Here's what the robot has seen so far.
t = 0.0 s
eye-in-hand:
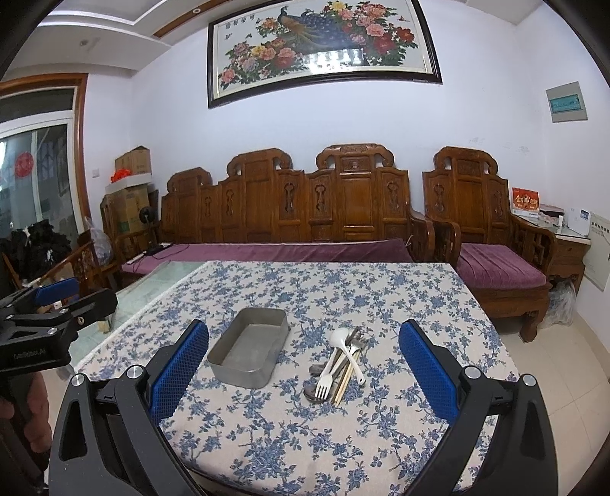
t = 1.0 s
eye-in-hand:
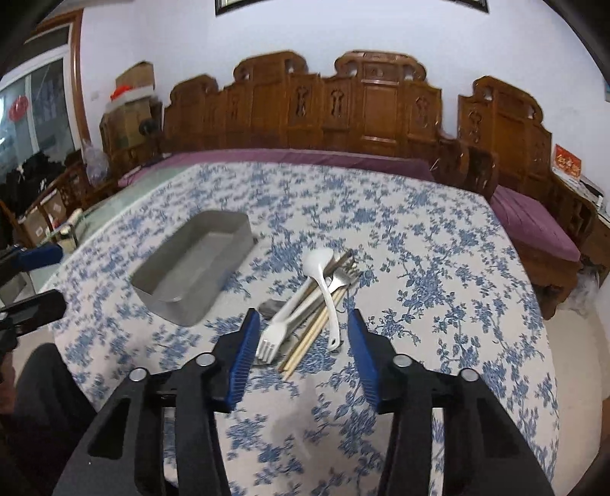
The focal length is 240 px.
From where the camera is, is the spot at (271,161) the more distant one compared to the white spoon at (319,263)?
yes
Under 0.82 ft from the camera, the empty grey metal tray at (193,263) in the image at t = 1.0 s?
no
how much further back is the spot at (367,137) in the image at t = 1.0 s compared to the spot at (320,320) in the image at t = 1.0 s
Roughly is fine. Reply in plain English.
Just about 3 ft.
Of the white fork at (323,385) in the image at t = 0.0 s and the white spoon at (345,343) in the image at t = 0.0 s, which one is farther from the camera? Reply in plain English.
It would be the white spoon.
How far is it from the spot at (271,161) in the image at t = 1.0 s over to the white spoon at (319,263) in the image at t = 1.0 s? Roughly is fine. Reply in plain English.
3 ft
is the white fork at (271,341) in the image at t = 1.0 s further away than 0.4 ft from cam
yes
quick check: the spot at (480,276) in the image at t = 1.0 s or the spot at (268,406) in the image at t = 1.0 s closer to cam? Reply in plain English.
Going with the spot at (268,406) in the image at t = 1.0 s.
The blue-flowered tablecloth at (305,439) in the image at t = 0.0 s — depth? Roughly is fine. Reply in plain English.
Its depth is about 1 ft.
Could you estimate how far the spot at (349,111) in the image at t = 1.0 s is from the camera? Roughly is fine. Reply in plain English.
The camera is 4 ft from the spot at (349,111) in the image at t = 1.0 s.
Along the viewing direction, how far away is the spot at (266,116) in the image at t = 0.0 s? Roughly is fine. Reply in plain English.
5 ft, roughly.
